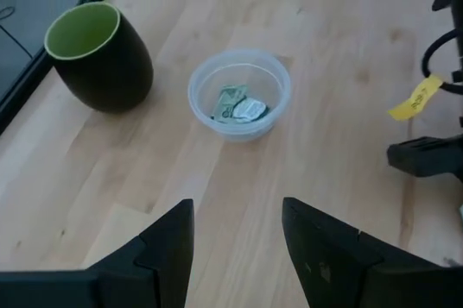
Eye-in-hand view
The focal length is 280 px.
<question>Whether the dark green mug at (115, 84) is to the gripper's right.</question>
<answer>No</answer>
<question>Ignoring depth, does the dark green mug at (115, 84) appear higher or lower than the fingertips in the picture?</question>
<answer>Higher</answer>
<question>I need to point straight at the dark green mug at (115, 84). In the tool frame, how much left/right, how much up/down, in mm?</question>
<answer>Left by 115 mm / up by 27 mm</answer>
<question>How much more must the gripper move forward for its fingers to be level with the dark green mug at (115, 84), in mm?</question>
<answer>216 mm</answer>
